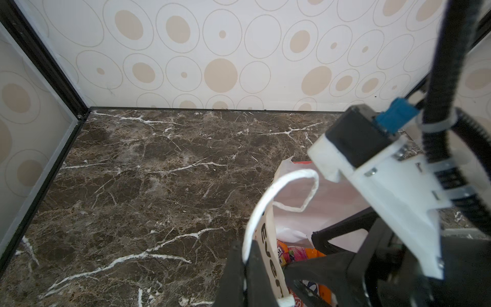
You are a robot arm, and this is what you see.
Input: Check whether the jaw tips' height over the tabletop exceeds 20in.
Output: No
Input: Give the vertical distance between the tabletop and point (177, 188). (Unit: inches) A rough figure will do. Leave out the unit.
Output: 0
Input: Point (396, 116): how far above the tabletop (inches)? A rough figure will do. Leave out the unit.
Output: 13
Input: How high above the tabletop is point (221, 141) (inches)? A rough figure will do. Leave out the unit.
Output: 0
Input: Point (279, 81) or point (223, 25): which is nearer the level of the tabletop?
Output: point (279, 81)
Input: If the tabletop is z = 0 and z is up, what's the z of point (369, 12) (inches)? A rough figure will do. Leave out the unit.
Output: 11
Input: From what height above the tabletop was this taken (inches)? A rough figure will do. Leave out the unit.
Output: 16
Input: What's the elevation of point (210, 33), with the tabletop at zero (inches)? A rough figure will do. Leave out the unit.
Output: 8
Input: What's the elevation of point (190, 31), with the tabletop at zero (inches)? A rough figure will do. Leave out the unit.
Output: 8
